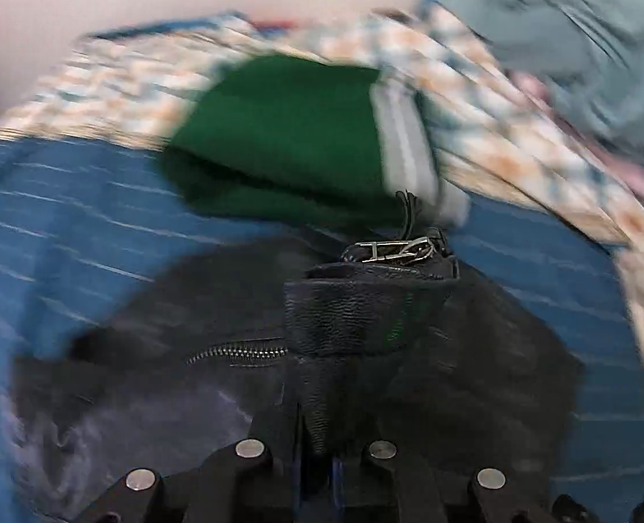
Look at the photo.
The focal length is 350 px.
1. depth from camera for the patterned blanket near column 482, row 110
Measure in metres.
Approximately 0.471 metres.
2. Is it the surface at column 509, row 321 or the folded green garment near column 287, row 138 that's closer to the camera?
The surface at column 509, row 321.
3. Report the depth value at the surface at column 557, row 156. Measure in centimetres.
Approximately 42.6 centimetres.
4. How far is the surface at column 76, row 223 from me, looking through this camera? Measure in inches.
Approximately 14.3 inches.
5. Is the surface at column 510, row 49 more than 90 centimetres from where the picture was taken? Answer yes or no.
No.
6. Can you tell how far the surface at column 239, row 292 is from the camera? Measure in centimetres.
Approximately 31.7 centimetres.
